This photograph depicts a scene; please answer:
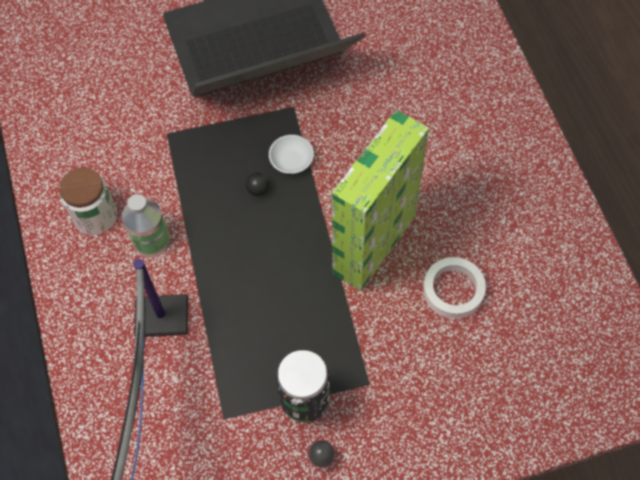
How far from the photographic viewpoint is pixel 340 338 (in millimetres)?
1641

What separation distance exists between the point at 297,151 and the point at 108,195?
1.174 feet

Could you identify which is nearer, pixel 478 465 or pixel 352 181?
pixel 352 181

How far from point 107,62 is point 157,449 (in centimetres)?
78.4

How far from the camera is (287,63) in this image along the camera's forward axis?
176.4 cm

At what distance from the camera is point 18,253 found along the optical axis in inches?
95.32

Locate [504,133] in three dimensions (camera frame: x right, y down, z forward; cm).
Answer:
(34.6, -20.0, 181.6)

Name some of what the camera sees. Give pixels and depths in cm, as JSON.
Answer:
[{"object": "bowl", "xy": [291, 154], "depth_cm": 179.9}, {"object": "jar", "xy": [87, 201], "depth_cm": 163.5}]

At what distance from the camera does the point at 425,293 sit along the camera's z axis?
165.7 cm

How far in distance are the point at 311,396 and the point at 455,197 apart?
0.502m

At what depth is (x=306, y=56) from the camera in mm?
1738

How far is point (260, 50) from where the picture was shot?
1.896m

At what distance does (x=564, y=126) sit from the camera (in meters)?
2.617

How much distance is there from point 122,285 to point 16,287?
0.696 meters

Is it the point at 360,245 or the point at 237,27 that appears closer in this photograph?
the point at 360,245

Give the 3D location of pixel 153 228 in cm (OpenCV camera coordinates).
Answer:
(-28.0, -1.9, 162.8)

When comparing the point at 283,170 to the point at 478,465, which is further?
the point at 283,170

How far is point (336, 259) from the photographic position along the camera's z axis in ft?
5.345
